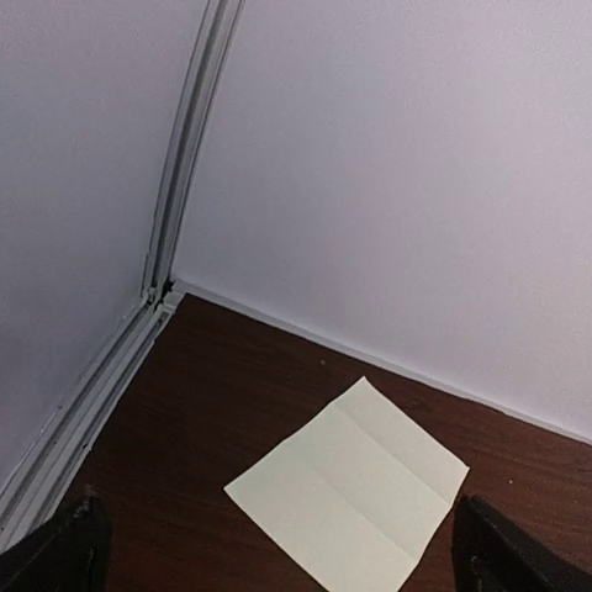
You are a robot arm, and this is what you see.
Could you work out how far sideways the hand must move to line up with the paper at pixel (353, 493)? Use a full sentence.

Seen from the wrist camera, the paper is offset from the fingertips by 74 mm right.

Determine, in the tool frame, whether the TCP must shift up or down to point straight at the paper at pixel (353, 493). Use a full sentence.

To aim directly at the paper at pixel (353, 493), the end effector must shift, in its own frame, down.

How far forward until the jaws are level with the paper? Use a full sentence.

The forward distance from the fingertips along the gripper's axis to the paper is 216 mm.

